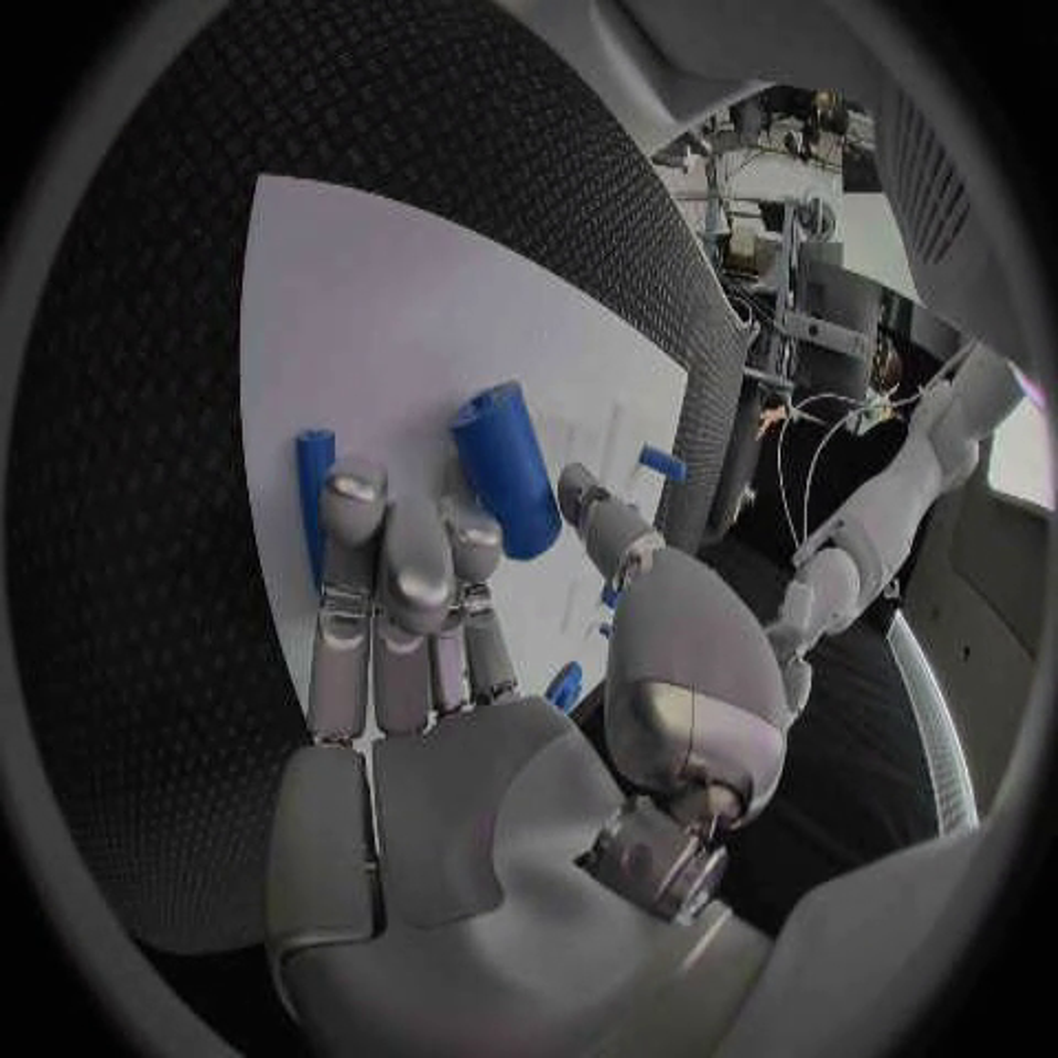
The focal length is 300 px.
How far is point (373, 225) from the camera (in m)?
0.081
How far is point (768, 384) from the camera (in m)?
0.894
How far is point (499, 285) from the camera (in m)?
0.125
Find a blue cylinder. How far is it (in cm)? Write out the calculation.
Pixel: (501, 457)
Edges: (470, 486), (544, 462)
Size in pixels = √((544 - 470)² + (486 - 462)²) = 78 px
Physical size ≈ 3.3 cm
Distance from the camera = focal length · physical size / size in pixels = 300 · 3.3 / 78 = 12.7 cm
